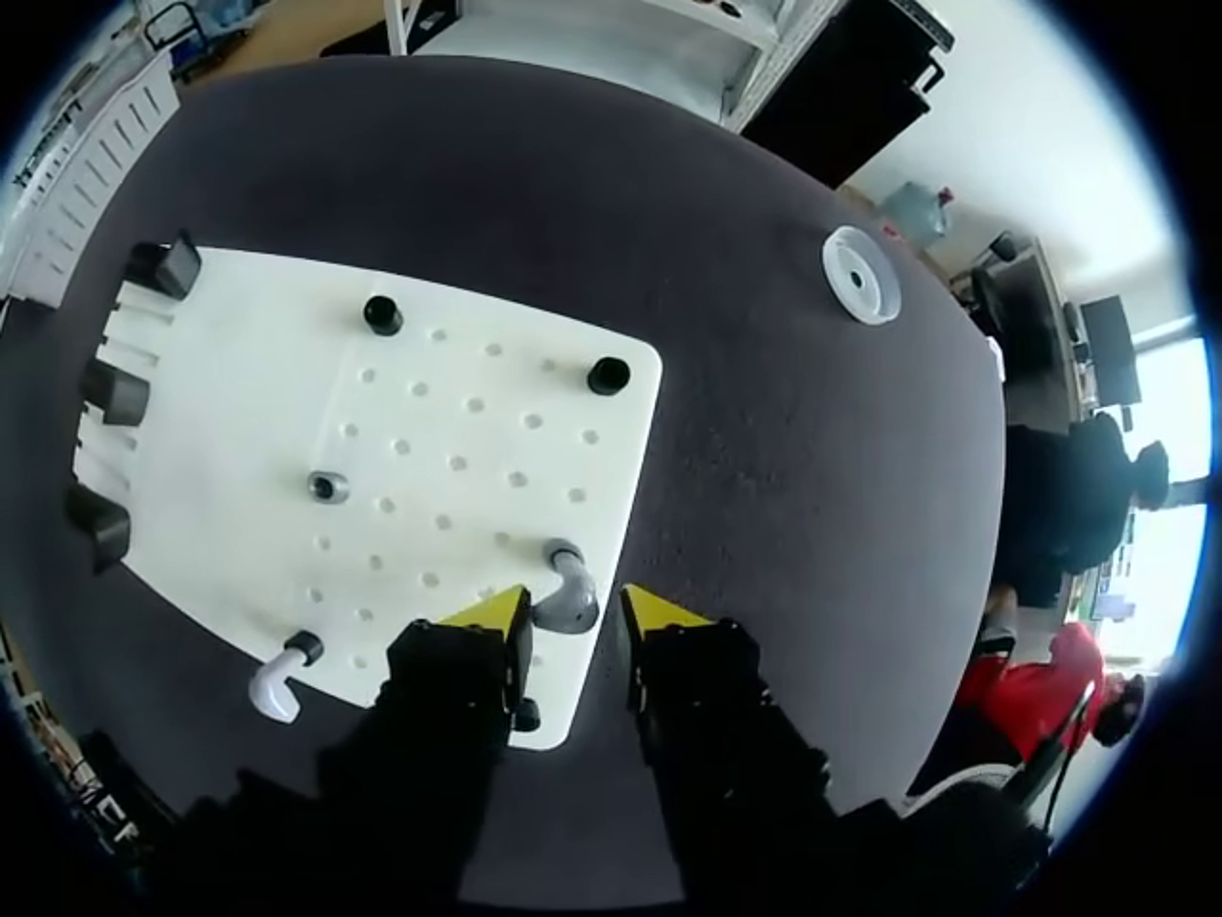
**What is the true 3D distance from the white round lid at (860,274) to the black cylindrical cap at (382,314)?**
0.251 m

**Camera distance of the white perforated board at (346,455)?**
0.119 m

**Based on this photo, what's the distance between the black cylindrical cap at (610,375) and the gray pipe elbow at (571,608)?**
0.072 m

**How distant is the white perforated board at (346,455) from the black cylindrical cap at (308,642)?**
0.068 m

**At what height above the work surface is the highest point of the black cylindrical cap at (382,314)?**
0.017 m

